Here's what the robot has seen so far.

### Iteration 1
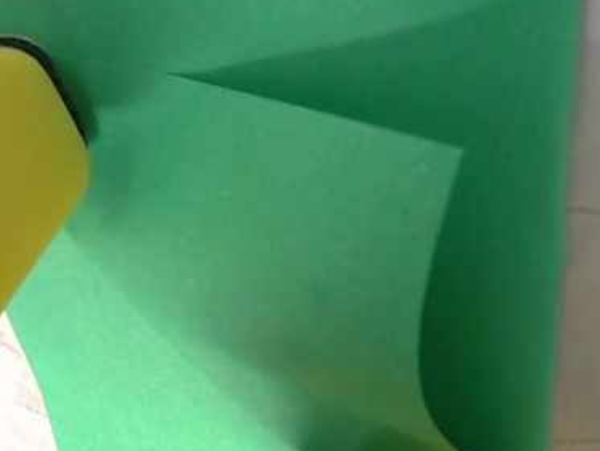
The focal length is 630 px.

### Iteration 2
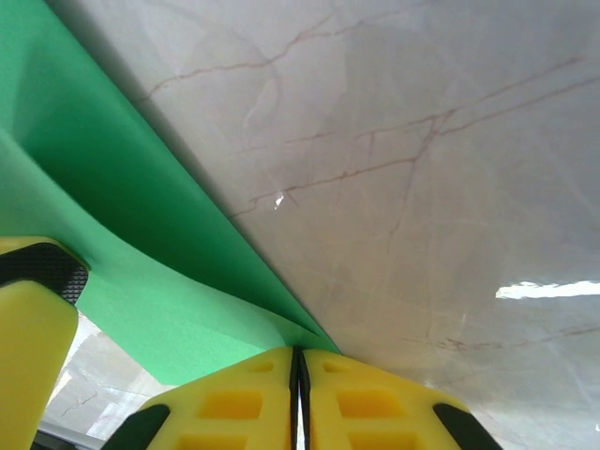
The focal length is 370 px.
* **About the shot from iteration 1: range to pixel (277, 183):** 71 mm.
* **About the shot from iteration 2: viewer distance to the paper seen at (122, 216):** 81 mm.
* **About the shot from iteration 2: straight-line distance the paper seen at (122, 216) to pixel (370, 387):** 63 mm.
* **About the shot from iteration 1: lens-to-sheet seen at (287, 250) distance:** 75 mm.
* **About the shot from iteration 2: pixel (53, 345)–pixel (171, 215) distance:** 39 mm.
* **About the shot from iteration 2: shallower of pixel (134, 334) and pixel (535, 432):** Pixel (535, 432).
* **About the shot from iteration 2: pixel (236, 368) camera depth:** 76 mm.
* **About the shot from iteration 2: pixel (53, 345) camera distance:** 79 mm.
